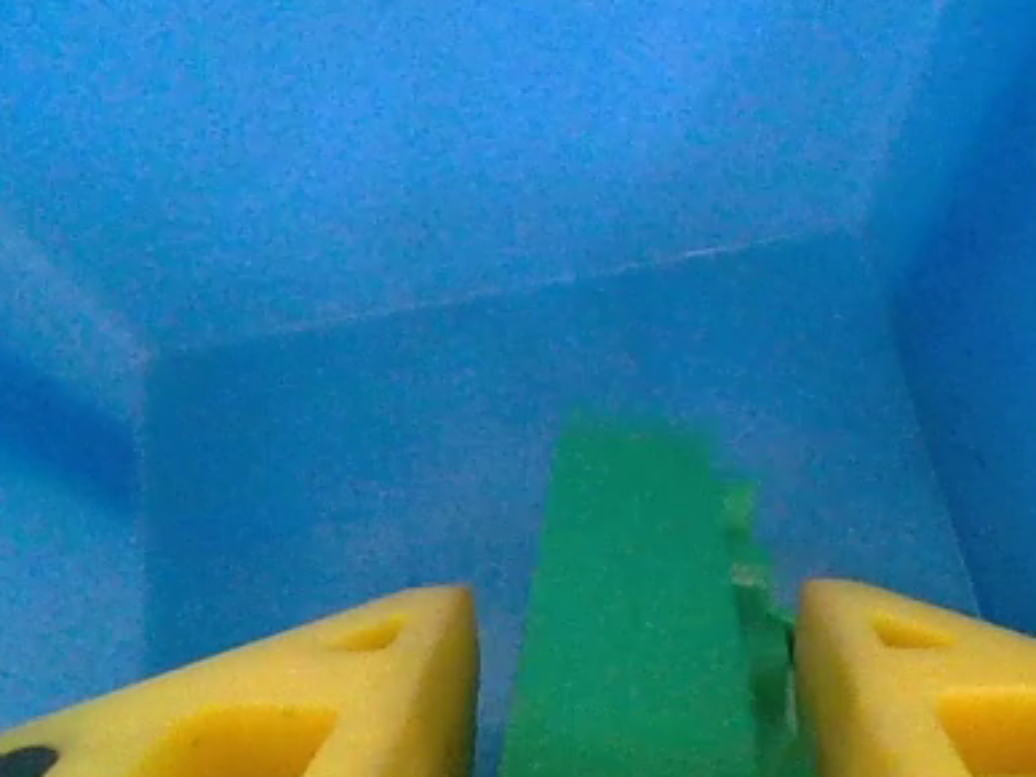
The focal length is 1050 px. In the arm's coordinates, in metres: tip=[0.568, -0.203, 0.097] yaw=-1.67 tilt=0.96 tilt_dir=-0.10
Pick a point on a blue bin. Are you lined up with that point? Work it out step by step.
Blue bin: pixel (874, 44)
Going straight down, the gripper lands at: (631, 641)
Gap right in the image: about 0.032 m
Gap up in the image: about 0.076 m
Image right, in the arm's axes = (cos(yaw), sin(yaw)) = (cos(-1.67), sin(-1.67)) = (-0.099, -0.995)
Image up, in the arm's axes = (-sin(yaw), cos(yaw)) = (0.995, -0.099)
Move = gap right * image right + gap up * image up = 0.032 * (-0.099, -0.995) + 0.076 * (0.995, -0.099) = (0.072, -0.039) m
New position = tip + move = (0.568, -0.203) + (0.072, -0.039) = (0.640, -0.242) m
Length of the move = sqrt(0.072^2 + (-0.039)^2) = 0.082 m
Lined up (within 0.02 m)? 0.082 >= 0.02, so no
